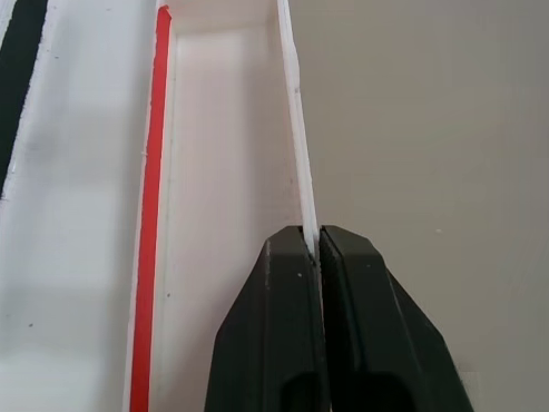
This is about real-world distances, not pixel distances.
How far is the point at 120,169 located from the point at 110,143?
11mm

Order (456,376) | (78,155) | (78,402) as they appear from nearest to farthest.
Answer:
1. (456,376)
2. (78,402)
3. (78,155)

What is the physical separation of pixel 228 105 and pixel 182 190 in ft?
0.110

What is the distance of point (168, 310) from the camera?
0.107 metres

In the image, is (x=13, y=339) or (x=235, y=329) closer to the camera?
(x=235, y=329)

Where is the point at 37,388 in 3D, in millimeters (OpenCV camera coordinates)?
(-56, 43, 103)

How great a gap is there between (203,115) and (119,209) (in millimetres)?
39

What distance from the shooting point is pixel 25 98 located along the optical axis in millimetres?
139

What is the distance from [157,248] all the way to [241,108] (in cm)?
5.2

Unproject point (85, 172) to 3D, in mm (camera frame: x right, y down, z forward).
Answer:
(-56, -10, 131)

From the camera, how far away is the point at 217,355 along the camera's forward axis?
6.3 cm

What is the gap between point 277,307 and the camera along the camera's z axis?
0.066 m

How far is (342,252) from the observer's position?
0.077m

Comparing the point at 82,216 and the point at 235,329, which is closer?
the point at 235,329

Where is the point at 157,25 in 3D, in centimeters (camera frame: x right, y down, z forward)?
(-3.9, -6.1, 14.9)

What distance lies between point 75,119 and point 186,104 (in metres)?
0.035

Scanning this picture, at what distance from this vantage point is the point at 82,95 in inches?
5.70

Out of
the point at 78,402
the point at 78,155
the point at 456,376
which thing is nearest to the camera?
the point at 456,376

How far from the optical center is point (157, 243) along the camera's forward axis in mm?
116

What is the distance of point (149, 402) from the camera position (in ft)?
0.319

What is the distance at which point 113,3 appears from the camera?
164 mm

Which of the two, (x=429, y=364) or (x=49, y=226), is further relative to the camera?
(x=49, y=226)
